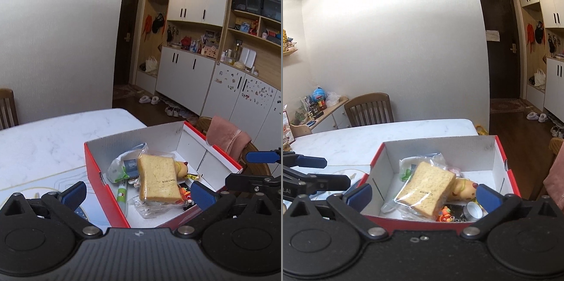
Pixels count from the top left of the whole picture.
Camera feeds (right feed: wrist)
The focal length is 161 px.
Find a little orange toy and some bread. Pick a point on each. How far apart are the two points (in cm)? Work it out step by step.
Little orange toy: at (445, 216), depth ≈ 26.9 cm
Bread: at (428, 190), depth ≈ 29.9 cm
Gap across the image ≈ 5.1 cm
Depth gap = 29.9 - 26.9 = 3.0 cm
Total distance = √(gap across the image² + depth gap²) = √(5.1² + 3.0²) = 5.9 cm
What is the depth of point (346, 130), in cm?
77.9
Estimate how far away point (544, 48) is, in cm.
155.4
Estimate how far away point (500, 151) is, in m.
0.303
